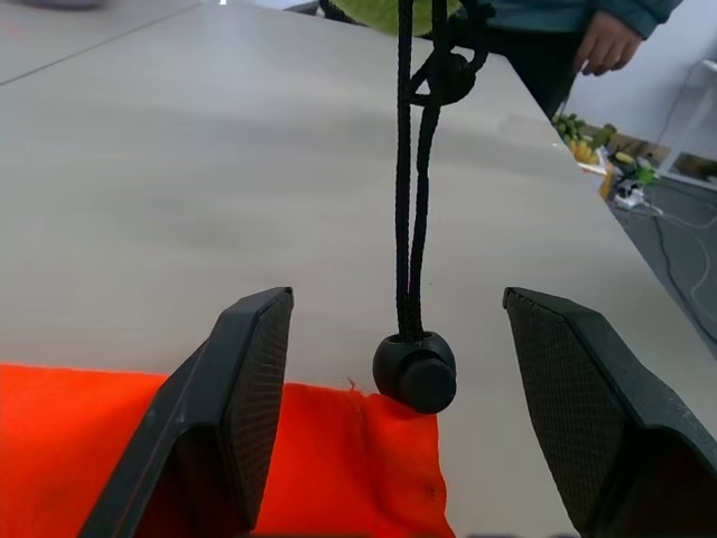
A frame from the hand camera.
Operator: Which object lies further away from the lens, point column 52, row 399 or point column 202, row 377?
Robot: point column 52, row 399
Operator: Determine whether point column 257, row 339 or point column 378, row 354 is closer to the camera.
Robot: point column 257, row 339
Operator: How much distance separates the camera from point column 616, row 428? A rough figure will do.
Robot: 0.06 meters
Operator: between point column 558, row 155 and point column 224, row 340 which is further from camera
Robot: point column 558, row 155
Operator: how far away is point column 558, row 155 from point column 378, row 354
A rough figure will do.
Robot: 0.30 meters
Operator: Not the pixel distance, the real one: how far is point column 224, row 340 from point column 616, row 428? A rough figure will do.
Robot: 0.06 meters
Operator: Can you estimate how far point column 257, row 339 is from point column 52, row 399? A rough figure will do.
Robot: 0.07 meters
